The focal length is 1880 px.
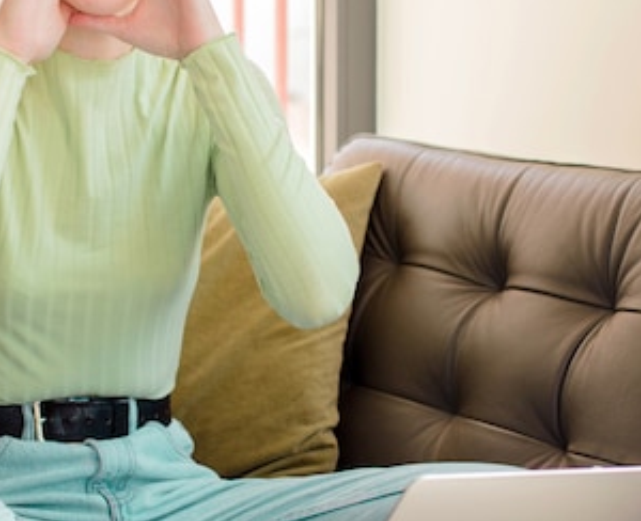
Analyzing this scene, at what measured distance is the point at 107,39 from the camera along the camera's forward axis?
2020 mm

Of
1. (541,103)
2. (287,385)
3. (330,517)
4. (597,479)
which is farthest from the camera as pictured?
(541,103)

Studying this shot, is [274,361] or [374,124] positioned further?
[374,124]

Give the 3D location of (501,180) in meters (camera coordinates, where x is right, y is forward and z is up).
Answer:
(0.21, 2.26, 0.09)

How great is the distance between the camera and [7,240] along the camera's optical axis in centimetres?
190

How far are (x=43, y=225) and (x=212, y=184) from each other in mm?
209

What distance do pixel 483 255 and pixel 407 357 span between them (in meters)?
0.15

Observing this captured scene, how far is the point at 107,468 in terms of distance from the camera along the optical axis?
1871 millimetres

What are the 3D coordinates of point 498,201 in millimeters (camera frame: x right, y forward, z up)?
(209, 2233, 69)

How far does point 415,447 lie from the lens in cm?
222

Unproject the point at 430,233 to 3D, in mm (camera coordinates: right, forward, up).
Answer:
(133, 2300, 32)

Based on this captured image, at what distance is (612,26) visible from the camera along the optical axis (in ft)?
8.74

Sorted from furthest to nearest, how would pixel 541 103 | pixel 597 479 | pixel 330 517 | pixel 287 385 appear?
pixel 541 103 → pixel 287 385 → pixel 330 517 → pixel 597 479

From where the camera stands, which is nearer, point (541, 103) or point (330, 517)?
point (330, 517)

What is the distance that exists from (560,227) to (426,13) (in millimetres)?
1049

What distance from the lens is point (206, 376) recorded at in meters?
2.26

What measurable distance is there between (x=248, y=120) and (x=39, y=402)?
0.36m

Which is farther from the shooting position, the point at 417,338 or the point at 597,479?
the point at 417,338

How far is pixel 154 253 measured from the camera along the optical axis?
1.96 m

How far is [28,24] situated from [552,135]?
44.2 inches

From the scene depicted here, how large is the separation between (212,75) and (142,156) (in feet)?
0.44

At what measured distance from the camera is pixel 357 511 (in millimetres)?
1863

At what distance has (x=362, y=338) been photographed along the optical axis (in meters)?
2.34
